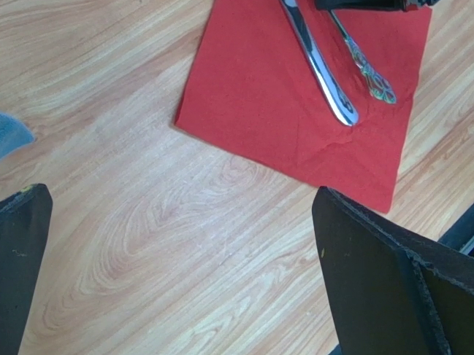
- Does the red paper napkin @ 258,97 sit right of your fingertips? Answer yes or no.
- yes
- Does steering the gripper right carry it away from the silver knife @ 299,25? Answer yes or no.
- no
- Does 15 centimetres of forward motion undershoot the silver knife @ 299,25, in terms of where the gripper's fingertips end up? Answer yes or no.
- yes
